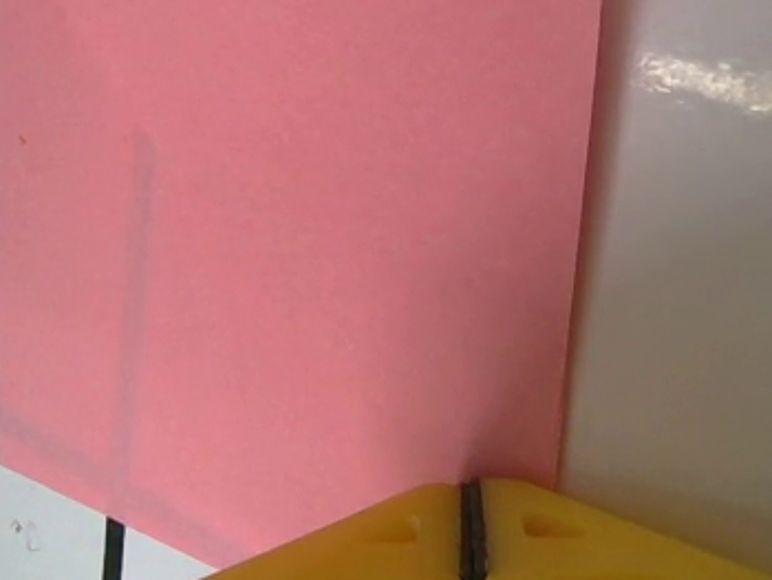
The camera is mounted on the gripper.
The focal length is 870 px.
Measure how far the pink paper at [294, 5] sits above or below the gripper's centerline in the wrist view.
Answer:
Up 4.9 cm.
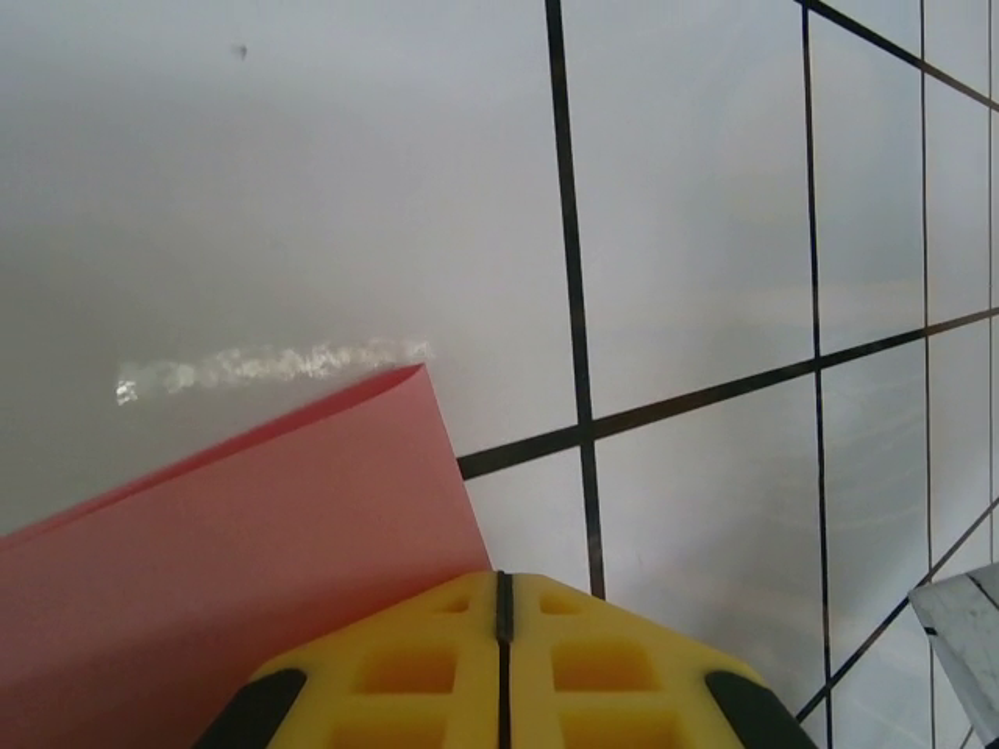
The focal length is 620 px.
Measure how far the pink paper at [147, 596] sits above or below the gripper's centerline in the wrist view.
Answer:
Up 2.0 cm.
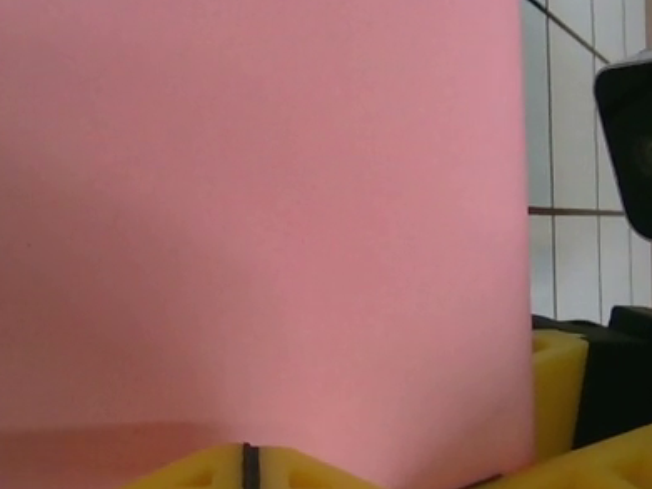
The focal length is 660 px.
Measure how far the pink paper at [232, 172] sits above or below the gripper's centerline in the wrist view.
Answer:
Up 3.8 cm.
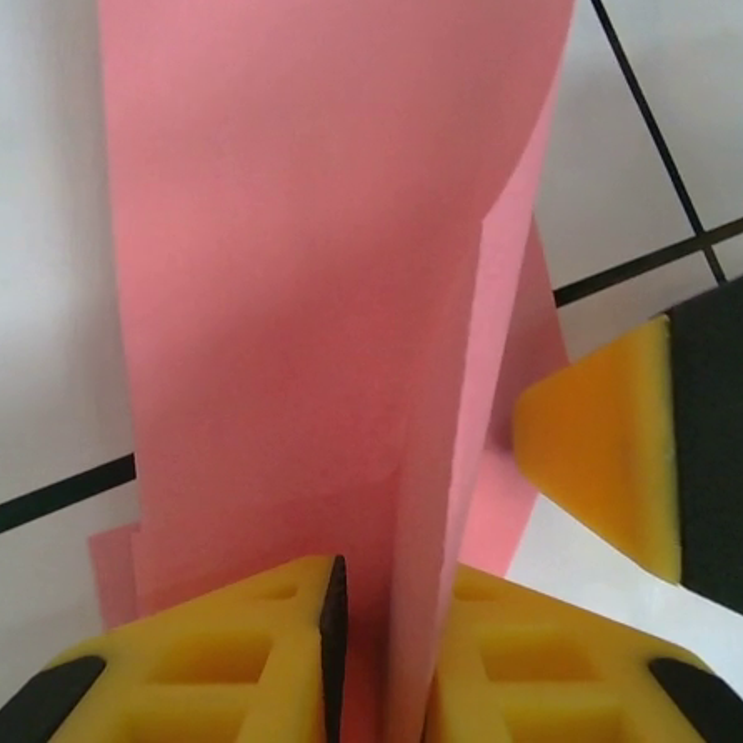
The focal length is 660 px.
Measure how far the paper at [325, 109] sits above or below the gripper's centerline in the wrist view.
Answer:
Up 5.7 cm.
